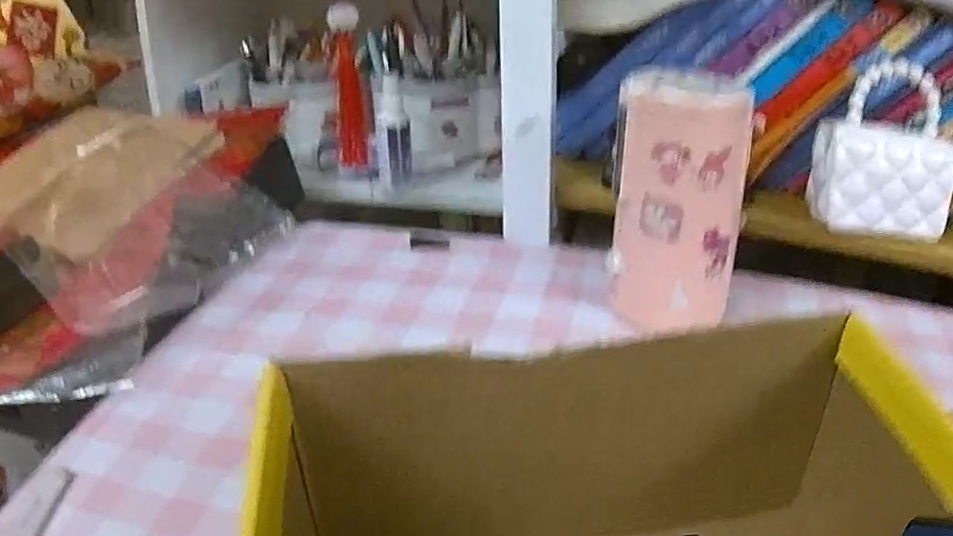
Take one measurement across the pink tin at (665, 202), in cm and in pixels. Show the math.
Physical span ~ 8.1 cm
Edges: (615, 199), (742, 207)
Span in pixels = sqrt((742 - 615)**2 + (207 - 199)**2) = 127 px
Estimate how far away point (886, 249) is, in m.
0.509
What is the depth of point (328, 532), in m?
0.294
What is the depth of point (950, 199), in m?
0.518
